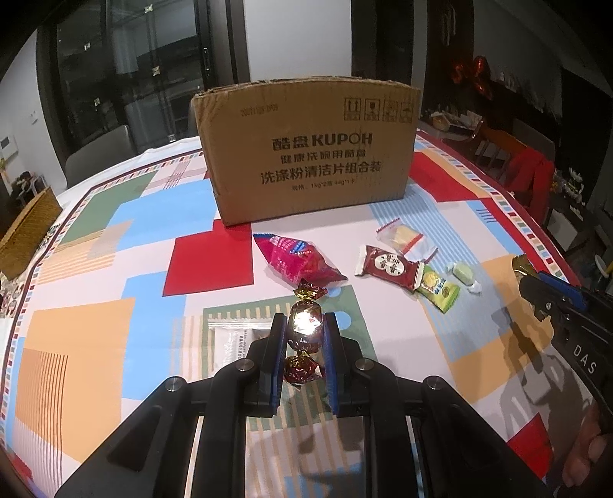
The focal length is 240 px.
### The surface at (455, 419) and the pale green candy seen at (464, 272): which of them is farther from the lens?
The pale green candy seen at (464, 272).

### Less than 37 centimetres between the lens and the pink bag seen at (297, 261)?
Yes.

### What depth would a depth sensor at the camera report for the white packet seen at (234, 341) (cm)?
Approximately 14.8 centimetres.

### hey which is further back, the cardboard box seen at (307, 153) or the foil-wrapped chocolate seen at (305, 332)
The cardboard box.

